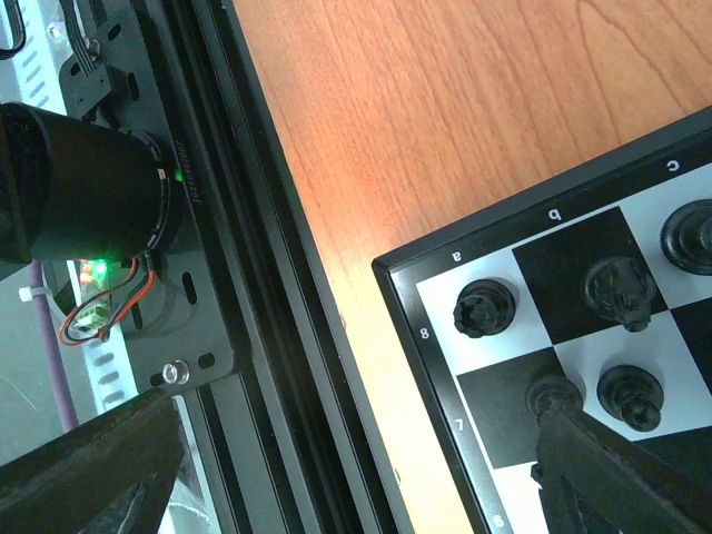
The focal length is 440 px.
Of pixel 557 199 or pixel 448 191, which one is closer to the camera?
pixel 557 199

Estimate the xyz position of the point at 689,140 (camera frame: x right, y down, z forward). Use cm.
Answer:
(8.9, -3.3, 11.5)

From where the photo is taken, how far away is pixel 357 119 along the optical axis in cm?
17.4

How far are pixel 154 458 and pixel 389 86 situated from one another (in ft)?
0.478

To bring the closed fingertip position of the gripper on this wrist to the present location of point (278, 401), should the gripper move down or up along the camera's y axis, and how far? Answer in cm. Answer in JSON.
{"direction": "down", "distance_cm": 2.6}

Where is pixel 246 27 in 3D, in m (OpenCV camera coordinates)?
(-0.050, -0.108, 0.196)

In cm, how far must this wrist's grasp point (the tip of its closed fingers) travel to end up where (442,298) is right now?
6.0

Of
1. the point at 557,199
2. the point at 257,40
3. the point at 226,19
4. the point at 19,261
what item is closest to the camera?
the point at 557,199

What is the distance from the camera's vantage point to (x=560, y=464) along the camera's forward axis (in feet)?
0.264

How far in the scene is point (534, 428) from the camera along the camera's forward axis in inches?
5.20

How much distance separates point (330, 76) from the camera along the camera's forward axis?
0.178 metres

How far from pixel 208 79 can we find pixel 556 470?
22.5 centimetres

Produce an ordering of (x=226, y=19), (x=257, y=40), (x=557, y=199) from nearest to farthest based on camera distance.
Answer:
(x=557, y=199) < (x=257, y=40) < (x=226, y=19)

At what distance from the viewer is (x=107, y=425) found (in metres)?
0.070

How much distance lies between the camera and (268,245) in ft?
0.696

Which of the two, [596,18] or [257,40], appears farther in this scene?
[257,40]

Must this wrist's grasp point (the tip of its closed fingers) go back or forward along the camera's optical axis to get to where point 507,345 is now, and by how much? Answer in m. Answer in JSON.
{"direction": "forward", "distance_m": 0.040}

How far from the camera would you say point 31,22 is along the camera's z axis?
10.61 inches

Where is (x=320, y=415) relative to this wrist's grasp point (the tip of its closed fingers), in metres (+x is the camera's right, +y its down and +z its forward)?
(-0.017, 0.034, 0.104)

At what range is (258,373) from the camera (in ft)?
0.654

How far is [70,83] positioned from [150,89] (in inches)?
2.40

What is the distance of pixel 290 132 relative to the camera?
18.6 cm

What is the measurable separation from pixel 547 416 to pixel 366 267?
9.7 centimetres

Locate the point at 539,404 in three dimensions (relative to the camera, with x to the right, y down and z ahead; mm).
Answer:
(54, 41, 127)

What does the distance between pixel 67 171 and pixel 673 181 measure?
203mm

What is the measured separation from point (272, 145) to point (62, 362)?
18.8cm
